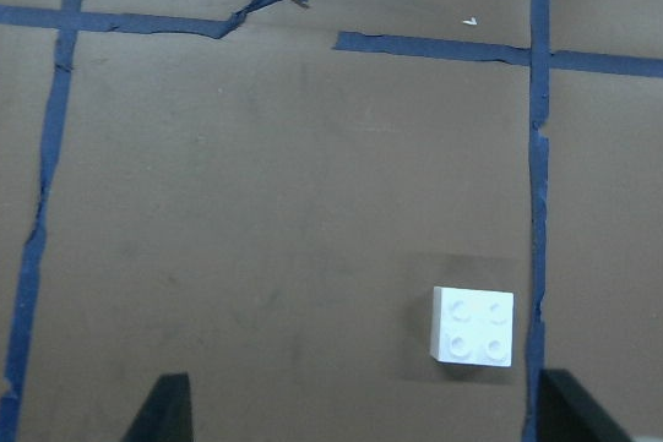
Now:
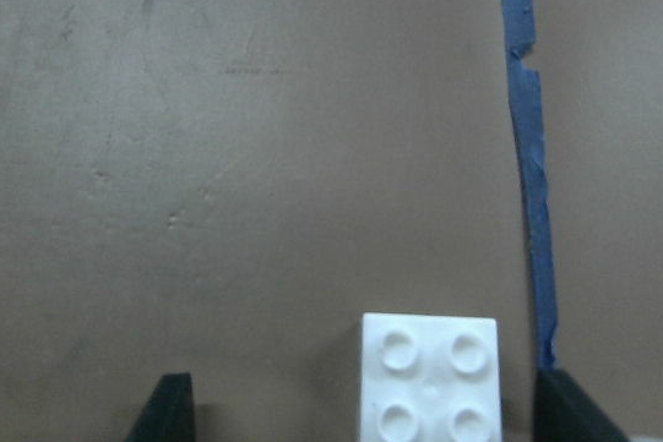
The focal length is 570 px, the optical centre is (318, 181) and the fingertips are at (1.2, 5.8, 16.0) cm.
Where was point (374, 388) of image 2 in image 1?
[447, 327]
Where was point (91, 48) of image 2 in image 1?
[268, 110]
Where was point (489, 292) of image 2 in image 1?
[507, 275]
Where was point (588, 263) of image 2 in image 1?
[566, 260]
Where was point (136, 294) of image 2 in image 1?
[306, 267]
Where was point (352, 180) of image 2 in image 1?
[432, 203]
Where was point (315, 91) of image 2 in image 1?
[411, 143]
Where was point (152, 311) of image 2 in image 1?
[315, 278]
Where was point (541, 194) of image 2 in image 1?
[542, 217]
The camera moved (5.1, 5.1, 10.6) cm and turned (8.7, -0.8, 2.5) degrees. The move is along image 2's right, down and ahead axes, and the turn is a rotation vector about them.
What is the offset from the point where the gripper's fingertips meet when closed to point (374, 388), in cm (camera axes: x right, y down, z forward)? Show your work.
Same point in image 1: (447, 327)
Lens distortion: small
With the camera's turn undone = (447, 327) rotated by (-8.7, 0.8, -2.5) degrees = (471, 418)
Parallax in x = 471 − 374 = 97 px
Pixels from centre = 471 − 318 = 153 px
Depth = (focal length × move right − pixels from centre × move ahead) / parallax = (570 × 5.1 − 153 × 10.6) / 97 = (2907 − 1621.8) / 97 = 1285.2 / 97 = 13.2 cm
Right of the camera = (x − centre x) × depth / focal length = (374 − 318) × 13.2 / 570 = 1.3 cm
Down from the camera = (y − centre y) × depth / focal length = (388 − 181) × 13.2 / 570 = 4.8 cm
From the fingertips = (right, down, depth) − fingertips = (1.3, 4.8, 13.2) − (1.2, 5.8, 16.0) = (0.1, -1.0, -2.8) cm
Between the fingers? maybe
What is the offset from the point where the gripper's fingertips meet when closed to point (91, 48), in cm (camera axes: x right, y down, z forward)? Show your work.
Same point in image 1: (268, 110)
Lens distortion: small
With the camera's turn undone = (268, 110) rotated by (-8.7, 0.8, -2.5) degrees = (275, 199)
Parallax in x = 275 − 91 = 184 px
Pixels from centre = 275 − 318 = -43 px
Depth = (focal length × move right − pixels from centre × move ahead) / parallax = (570 × 5.1 − (-43) × 10.6) / 184 = (2907 − (-455.8)) / 184 = 3362.8 / 184 = 18.3 cm
Right of the camera = (x − centre x) × depth / focal length = (91 − 318) × 18.3 / 570 = -7.3 cm
Down from the camera = (y − centre y) × depth / focal length = (48 − 181) × 18.3 / 570 = -4.3 cm
From the fingertips = (right, down, depth) − fingertips = (-7.3, -4.3, 18.3) − (1.2, 5.8, 16.0) = (-8.5, -10.1, 2.3) cm
Between the fingers? no
